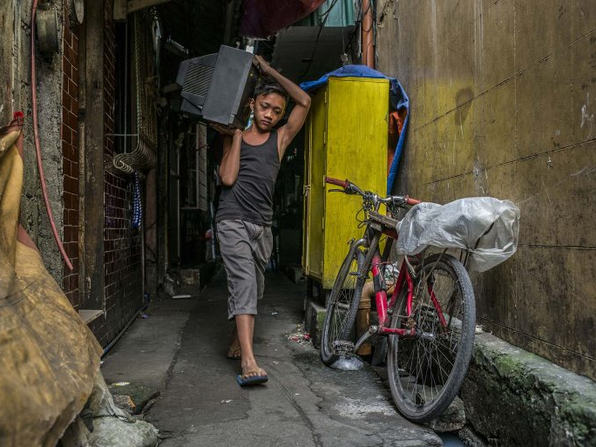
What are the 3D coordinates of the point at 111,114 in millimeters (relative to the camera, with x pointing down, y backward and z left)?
(-977, -4623, 1676)

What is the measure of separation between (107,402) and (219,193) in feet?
6.59

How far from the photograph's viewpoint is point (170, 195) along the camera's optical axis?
329 inches

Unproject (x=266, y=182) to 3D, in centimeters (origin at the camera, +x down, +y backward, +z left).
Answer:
(-30, -375, 23)

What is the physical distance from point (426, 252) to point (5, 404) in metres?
2.28

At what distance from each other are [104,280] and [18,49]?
210 cm

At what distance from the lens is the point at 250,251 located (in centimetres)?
368

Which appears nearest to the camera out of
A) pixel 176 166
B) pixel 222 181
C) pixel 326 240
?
pixel 222 181

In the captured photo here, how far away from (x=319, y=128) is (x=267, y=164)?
123 cm

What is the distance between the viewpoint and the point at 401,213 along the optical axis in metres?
4.75

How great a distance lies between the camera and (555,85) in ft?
7.91

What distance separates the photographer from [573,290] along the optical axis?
7.49ft

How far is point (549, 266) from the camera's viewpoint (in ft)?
8.12

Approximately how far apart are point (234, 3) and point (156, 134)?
194 cm

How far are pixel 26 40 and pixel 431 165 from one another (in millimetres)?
2878

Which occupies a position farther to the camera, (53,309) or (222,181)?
(222,181)

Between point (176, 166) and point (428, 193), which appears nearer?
point (428, 193)

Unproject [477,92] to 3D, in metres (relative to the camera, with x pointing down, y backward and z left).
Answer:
(-0.81, -3.20, -1.11)

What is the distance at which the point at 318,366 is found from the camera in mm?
3917

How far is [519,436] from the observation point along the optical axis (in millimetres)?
2373

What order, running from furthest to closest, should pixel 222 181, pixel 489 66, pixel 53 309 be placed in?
pixel 222 181 → pixel 489 66 → pixel 53 309

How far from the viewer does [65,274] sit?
11.1ft

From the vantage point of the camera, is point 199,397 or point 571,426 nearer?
point 571,426
